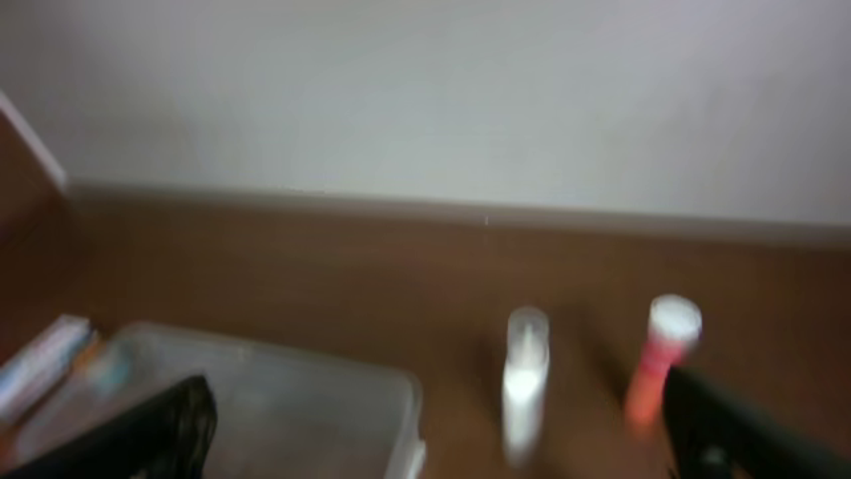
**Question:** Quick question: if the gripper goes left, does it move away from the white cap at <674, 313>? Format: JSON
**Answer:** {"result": true}

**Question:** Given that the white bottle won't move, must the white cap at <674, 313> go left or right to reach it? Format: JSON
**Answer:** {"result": "left"}

